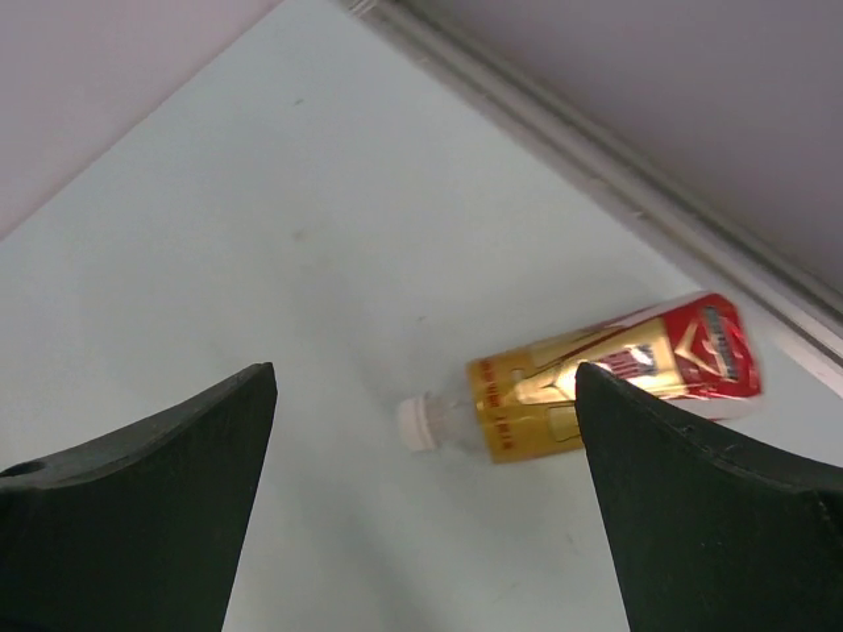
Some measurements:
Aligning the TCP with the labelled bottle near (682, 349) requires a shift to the right.
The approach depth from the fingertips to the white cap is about 2.2 inches.
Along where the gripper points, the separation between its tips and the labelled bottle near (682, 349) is 2.5 inches.
